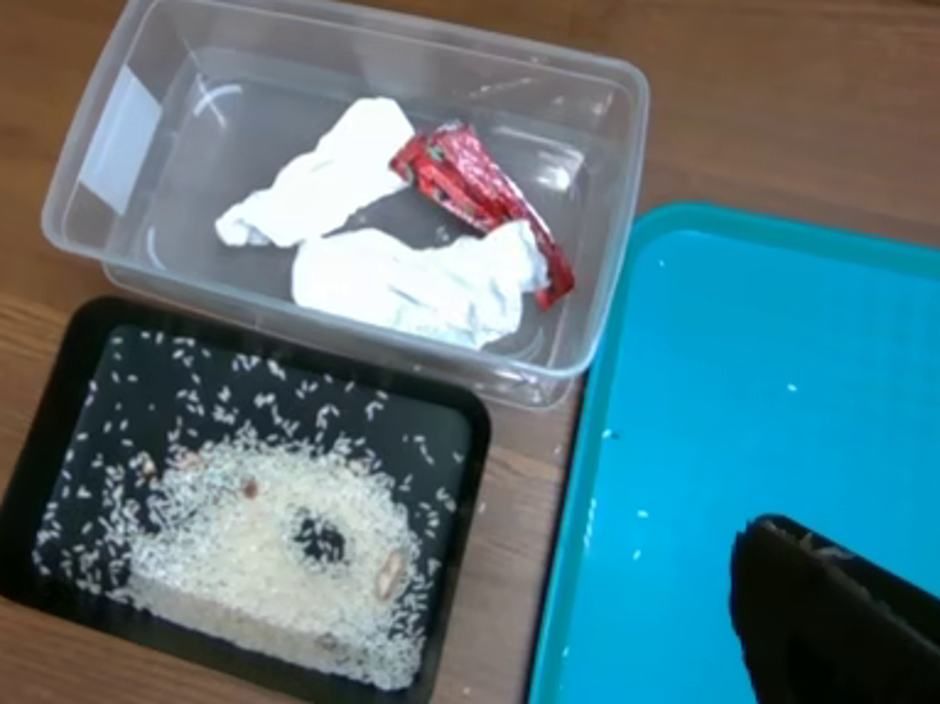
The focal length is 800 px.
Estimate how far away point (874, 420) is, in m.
0.473
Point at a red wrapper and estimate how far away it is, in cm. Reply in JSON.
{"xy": [443, 163], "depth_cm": 51.0}
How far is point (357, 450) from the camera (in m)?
0.497
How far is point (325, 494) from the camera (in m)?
0.491
